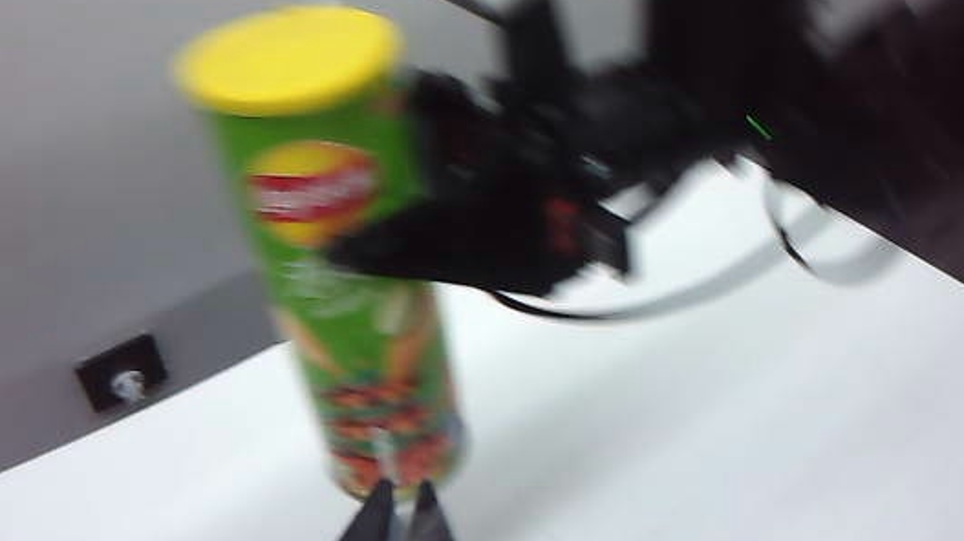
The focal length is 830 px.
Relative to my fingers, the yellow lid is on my left.
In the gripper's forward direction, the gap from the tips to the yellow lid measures 201mm.
